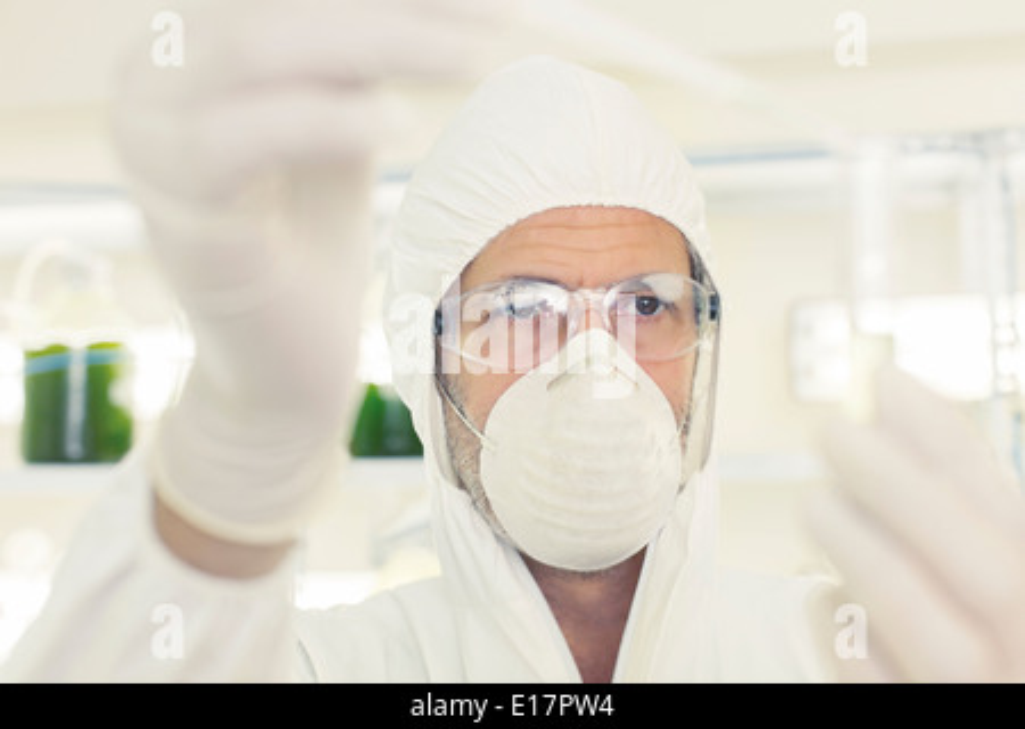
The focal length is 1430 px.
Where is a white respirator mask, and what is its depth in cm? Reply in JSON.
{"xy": [581, 456], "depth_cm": 77.2}
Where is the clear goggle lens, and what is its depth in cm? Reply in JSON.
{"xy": [566, 313], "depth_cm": 80.3}
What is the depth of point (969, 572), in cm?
59.1
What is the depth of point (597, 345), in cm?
78.9
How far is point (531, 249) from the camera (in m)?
0.819
